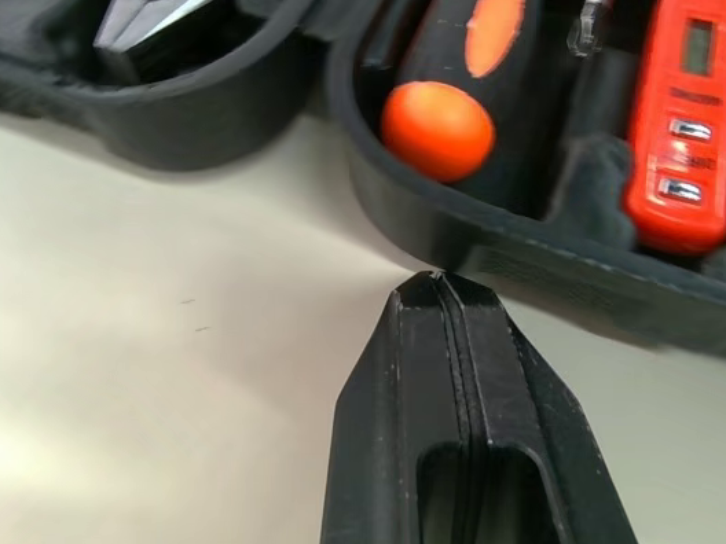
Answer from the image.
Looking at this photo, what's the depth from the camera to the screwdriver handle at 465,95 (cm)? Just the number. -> 9.2
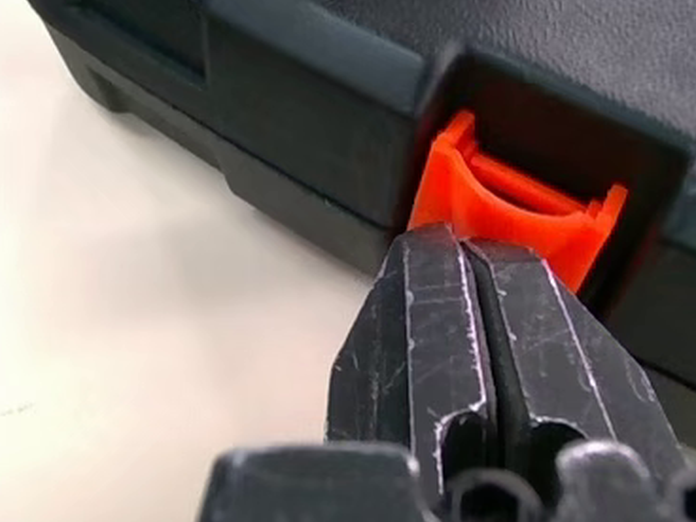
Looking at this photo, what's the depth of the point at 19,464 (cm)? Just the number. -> 13.2
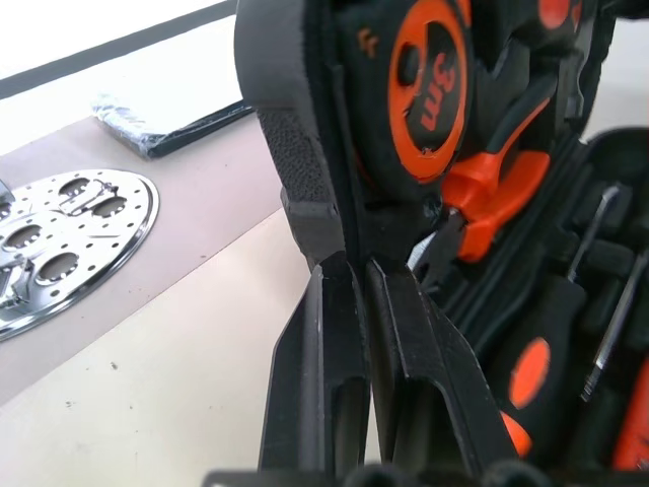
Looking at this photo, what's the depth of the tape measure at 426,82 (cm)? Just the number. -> 9.4
